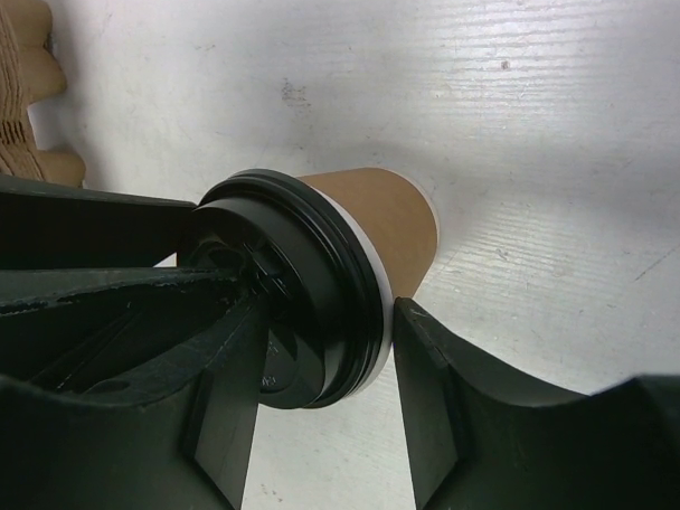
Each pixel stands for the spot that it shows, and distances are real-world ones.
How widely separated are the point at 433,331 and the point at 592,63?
0.431 feet

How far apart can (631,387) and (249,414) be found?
10.1 centimetres

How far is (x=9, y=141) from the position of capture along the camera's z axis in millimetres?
290

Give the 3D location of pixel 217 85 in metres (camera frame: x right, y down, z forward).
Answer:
(-0.072, -0.099, 0.256)

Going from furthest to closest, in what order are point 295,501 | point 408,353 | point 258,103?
point 295,501
point 258,103
point 408,353

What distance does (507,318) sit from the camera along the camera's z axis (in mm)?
218

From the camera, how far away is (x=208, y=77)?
10.12 inches

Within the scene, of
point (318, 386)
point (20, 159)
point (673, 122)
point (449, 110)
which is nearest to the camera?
point (318, 386)

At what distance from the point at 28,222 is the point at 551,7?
0.673 ft

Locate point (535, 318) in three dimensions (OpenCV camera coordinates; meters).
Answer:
(0.094, 0.030, 0.211)

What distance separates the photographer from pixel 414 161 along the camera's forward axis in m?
0.21

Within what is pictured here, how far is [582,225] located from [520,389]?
142 millimetres

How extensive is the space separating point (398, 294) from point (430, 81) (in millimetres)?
103

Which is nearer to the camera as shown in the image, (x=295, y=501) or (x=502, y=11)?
(x=502, y=11)

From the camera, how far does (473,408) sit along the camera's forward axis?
0.07 m

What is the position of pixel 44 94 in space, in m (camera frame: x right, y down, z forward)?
(-0.212, -0.115, 0.309)

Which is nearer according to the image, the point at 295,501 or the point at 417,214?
the point at 417,214

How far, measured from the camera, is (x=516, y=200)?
0.20m

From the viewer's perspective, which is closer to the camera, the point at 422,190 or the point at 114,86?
the point at 422,190

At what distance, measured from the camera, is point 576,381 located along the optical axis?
0.21 m

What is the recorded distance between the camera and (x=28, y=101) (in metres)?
0.29

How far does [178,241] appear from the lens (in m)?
0.18

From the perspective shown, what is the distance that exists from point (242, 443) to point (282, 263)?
0.05 meters
